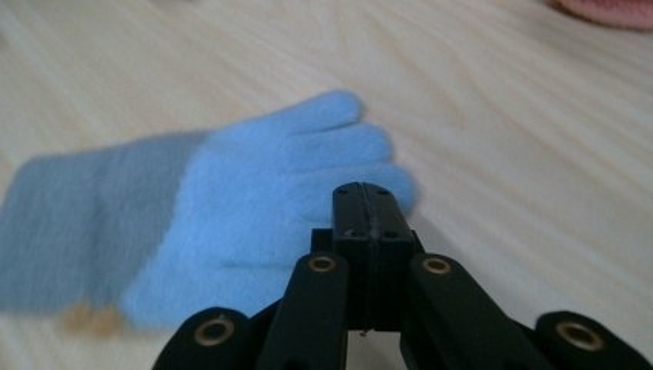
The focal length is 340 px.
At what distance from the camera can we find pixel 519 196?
11.7 cm

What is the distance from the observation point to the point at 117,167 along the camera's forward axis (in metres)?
0.13

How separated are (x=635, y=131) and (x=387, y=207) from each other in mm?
109

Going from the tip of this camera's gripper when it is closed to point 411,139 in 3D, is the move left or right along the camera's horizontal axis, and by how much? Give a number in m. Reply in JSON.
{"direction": "right", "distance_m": 0.024}

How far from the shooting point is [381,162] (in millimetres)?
112

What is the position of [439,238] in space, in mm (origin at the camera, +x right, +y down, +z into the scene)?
(39, 18, 114)

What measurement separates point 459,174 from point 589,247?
0.153 feet

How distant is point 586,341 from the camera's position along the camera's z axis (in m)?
0.05

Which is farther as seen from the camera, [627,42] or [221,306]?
[627,42]

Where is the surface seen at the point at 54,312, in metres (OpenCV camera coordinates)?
(-0.093, 0.044, 0.114)

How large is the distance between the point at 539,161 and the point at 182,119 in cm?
14.0

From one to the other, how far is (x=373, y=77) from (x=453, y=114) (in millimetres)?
36

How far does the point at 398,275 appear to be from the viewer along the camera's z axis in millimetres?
74

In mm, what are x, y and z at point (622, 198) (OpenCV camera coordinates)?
(102, 5, 114)

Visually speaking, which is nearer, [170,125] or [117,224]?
[117,224]

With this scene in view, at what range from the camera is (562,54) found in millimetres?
137

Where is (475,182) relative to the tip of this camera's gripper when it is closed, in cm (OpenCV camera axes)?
(4.5, -0.7, 0.8)

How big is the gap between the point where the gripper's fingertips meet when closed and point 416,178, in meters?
0.03

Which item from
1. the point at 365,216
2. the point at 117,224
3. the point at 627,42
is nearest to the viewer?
the point at 365,216

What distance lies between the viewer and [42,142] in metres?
0.14

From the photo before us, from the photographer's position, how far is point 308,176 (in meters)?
0.10

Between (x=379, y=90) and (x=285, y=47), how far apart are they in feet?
0.15

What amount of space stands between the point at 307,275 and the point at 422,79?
0.10m

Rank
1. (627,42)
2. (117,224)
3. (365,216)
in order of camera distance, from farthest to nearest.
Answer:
(627,42) > (117,224) > (365,216)

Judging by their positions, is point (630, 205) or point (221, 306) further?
point (630, 205)

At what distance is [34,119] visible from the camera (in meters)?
0.14

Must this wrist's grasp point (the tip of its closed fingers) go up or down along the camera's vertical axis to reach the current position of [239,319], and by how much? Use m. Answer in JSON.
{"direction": "down", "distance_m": 0.017}
